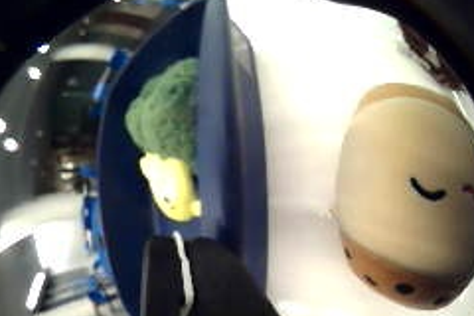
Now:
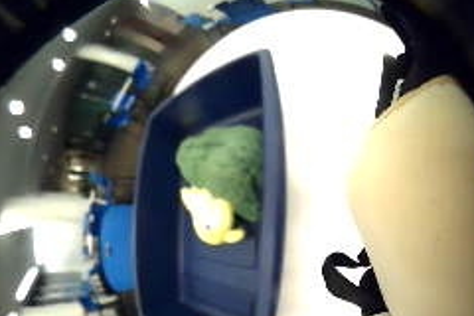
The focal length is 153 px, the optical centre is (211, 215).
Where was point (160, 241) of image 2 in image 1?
[130, 224]
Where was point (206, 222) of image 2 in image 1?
[162, 192]
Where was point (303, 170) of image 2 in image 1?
[283, 115]
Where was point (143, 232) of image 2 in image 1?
[108, 215]
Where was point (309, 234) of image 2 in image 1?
[299, 196]
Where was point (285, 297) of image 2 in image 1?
[274, 280]
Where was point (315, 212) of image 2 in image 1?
[304, 166]
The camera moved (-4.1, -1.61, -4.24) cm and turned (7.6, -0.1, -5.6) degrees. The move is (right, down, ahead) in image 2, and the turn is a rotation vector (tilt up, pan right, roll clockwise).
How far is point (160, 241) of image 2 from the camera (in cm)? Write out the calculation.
Match in image 1: (130, 224)
Lens distortion: too large to triangulate
Depth by eye ≈ 27.4 cm
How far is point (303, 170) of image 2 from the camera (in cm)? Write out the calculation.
Match in image 1: (283, 115)
Lens distortion: too large to triangulate
Depth by eye ≈ 18.3 cm
